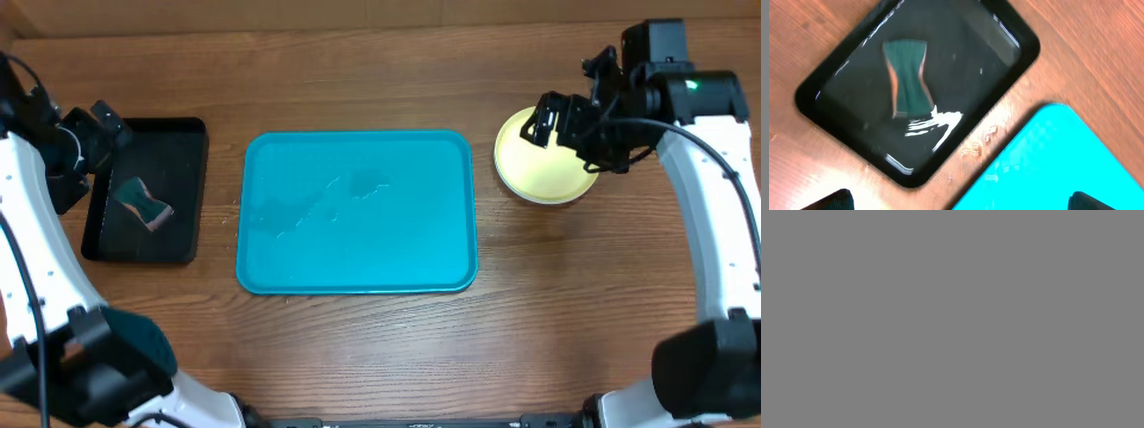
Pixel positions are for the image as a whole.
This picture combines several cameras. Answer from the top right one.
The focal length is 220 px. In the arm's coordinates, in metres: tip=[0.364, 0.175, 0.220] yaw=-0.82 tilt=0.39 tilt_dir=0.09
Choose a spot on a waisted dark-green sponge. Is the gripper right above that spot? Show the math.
Waisted dark-green sponge: pixel (907, 78)
Going straight down, the gripper lands at: (920, 122)
Offset right in the image ≈ -0.017 m
Offset up in the image ≈ 0.061 m
Image right, in the arm's axes = (cos(yaw), sin(yaw)) = (cos(-0.82), sin(-0.82)) = (0.682, -0.731)
Image up, in the arm's axes = (-sin(yaw), cos(yaw)) = (0.731, 0.682)
Move = offset right * image right + offset up * image up = -0.017 * (0.682, -0.731) + 0.061 * (0.731, 0.682) = (0.033, 0.054) m
Goal = tip + move = (0.364, 0.175) + (0.033, 0.054) = (0.397, 0.229) m
Length of the move = sqrt(0.033^2 + 0.054^2) = 0.063 m
Lined up (within 0.02 m)? 0.063 >= 0.02, so no
